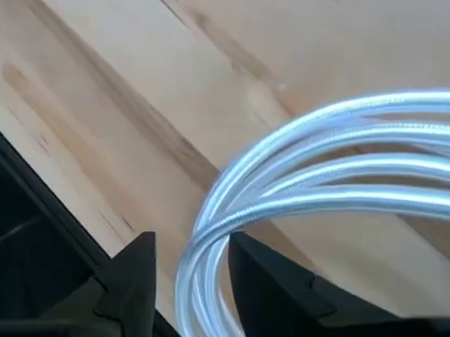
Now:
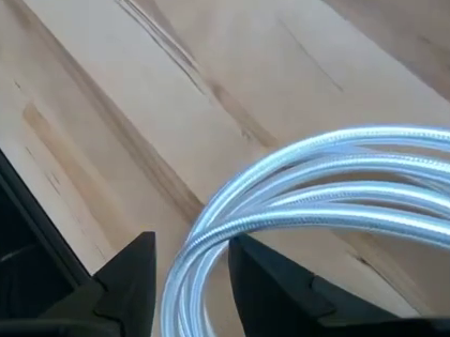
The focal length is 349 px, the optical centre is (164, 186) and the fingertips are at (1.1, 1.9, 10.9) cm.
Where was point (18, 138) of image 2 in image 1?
[2, 101]
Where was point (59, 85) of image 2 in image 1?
[35, 37]
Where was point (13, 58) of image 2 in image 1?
out of view
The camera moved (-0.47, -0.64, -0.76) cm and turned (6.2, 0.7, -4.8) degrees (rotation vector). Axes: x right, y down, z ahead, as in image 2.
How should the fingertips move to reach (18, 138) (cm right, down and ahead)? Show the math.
Same point in image 1: (2, 101)
Lens distortion: small
Without the rotation = (2, 101) rotated by (-6.2, -0.7, 4.8) degrees = (6, 127)
Shift in x = 6 − 18 = -12 px
Pixels from centre = 6 − 164 = -158 px
Depth = (focal length × move right − pixels from centre × move ahead) / shift = (349 × (-0.47) − (-158) × (-0.76)) / (-12) = (-164.03 − 120.08) / (-12) = -284.11 / (-12) = 23.7 cm
Right of the camera = (x − centre x) × depth / focal length = (18 − 164) × 23.7 / 349 = -9.9 cm
Down from the camera = (y − centre y) × depth / focal length = (138 − 186) × 23.7 / 349 = -3.3 cm
Offset = (right, down, depth) − fingertips = (-9.9, -3.3, 23.7) − (1.1, 1.9, 10.9) = (-11.0, -5.2, 12.8) cm
Between the fingers? no
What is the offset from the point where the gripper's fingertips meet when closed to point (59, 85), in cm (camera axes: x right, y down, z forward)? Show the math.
Same point in image 1: (35, 37)
Lens distortion: small
Without the rotation = (35, 37) rotated by (-6.2, -0.7, 4.8) degrees = (46, 69)
Shift in y = 69 − 85 = -16 px
Pixels from centre = 69 − 186 = -117 px
Depth = (focal length × move down − pixels from centre × move ahead) / shift = (349 × (-0.64) − (-117) × (-0.76)) / (-16) = (-223.36 − 88.92) / (-16) = -312.28 / (-16) = 19.5 cm
Right of the camera = (x − centre x) × depth / focal length = (59 − 164) × 19.5 / 349 = -5.9 cm
Down from the camera = (y − centre y) × depth / focal length = (85 − 186) × 19.5 / 349 = -5.6 cm
Offset = (right, down, depth) − fingertips = (-5.9, -5.6, 19.5) − (1.1, 1.9, 10.9) = (-7.0, -7.5, 8.6) cm
Between the fingers? no
